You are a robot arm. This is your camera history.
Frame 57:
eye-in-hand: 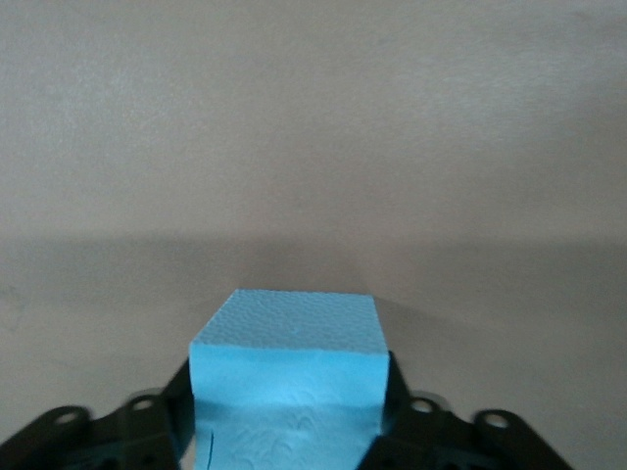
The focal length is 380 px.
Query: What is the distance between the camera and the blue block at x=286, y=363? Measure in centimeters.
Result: 11.3
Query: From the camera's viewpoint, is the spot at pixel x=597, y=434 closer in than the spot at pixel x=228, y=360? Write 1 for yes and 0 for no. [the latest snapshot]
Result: 0
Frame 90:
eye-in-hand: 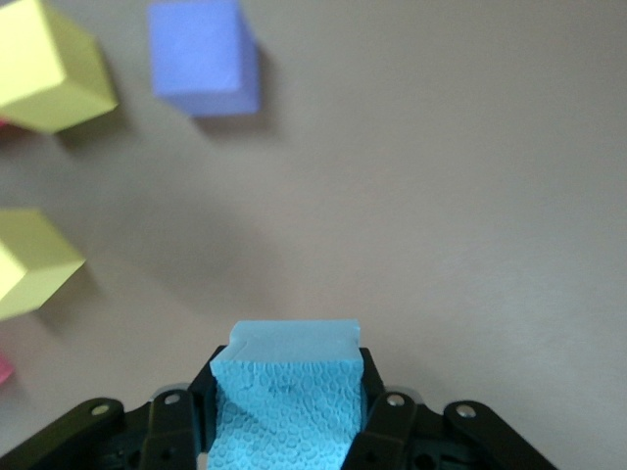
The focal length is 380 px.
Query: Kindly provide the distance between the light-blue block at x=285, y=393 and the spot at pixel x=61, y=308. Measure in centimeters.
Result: 29.0
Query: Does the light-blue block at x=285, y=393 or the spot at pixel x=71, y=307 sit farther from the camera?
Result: spot at pixel x=71, y=307
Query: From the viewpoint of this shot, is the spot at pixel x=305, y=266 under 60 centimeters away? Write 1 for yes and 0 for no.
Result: 1
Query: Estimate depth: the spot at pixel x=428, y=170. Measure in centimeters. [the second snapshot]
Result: 30.3
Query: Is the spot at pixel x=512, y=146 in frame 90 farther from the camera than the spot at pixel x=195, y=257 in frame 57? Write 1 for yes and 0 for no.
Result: 1
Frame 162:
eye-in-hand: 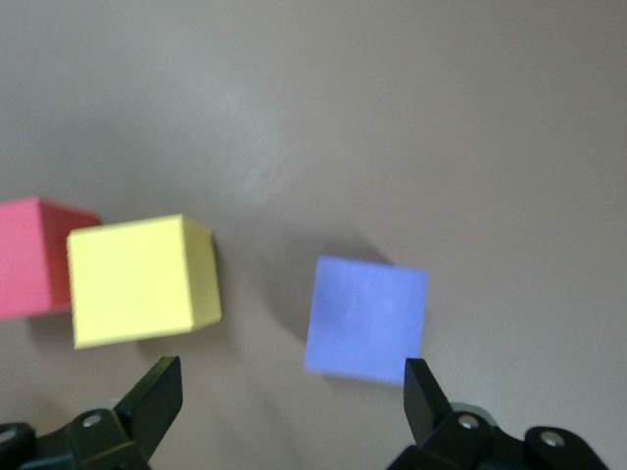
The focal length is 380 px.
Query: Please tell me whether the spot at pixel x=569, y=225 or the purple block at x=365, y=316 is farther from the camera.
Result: spot at pixel x=569, y=225
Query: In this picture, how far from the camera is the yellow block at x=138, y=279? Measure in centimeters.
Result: 20.1
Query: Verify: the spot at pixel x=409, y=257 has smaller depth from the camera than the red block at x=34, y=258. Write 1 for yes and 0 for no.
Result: 0
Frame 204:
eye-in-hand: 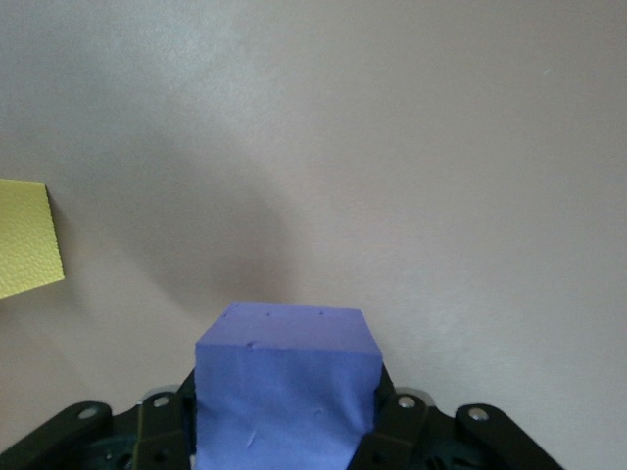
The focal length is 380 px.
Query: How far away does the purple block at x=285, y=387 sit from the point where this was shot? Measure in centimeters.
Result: 12.0
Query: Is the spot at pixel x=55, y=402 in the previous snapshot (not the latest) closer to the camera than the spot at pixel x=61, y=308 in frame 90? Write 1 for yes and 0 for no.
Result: 1
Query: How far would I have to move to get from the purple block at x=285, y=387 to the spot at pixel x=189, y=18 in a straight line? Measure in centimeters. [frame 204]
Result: 22.0
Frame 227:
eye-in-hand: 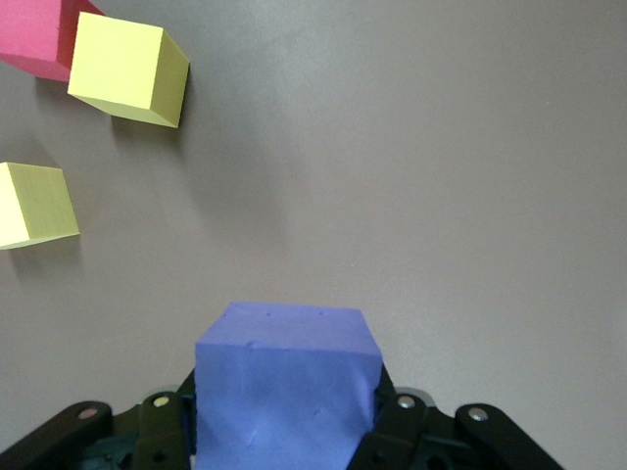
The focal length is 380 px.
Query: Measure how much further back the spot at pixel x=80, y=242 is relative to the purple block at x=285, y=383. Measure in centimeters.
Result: 22.8
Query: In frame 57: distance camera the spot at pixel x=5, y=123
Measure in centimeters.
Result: 16.1
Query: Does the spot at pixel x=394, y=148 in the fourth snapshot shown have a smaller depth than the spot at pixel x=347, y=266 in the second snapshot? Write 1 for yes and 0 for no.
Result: 1
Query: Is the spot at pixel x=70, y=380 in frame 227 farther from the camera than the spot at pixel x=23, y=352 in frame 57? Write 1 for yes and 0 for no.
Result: 1
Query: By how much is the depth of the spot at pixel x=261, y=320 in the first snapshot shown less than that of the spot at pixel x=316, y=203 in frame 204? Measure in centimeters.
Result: 10.9
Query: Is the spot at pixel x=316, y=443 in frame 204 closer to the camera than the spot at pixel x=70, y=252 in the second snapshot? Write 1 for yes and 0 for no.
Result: 1
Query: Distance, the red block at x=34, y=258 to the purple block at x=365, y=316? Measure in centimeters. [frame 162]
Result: 18.1
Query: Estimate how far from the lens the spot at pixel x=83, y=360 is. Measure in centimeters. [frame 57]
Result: 17.6
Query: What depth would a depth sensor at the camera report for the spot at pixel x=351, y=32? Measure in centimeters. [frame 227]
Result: 33.6
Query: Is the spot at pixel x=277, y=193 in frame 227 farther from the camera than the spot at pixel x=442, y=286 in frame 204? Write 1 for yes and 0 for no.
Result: 1
